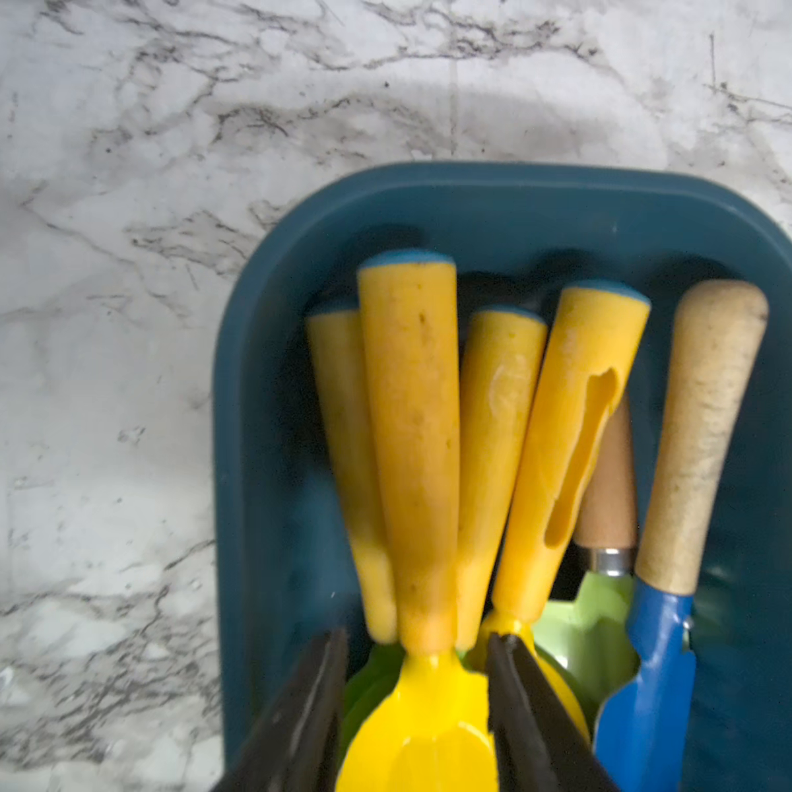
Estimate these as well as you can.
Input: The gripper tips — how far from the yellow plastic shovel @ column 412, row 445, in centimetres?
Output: 4.3
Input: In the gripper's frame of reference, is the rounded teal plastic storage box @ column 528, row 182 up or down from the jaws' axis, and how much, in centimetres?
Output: 8.4 up
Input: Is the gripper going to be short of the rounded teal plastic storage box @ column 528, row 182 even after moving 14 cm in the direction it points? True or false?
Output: false
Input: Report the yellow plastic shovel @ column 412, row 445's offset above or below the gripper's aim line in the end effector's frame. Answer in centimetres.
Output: 3.0 up
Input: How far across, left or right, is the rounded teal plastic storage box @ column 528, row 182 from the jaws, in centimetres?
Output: 2.8 right
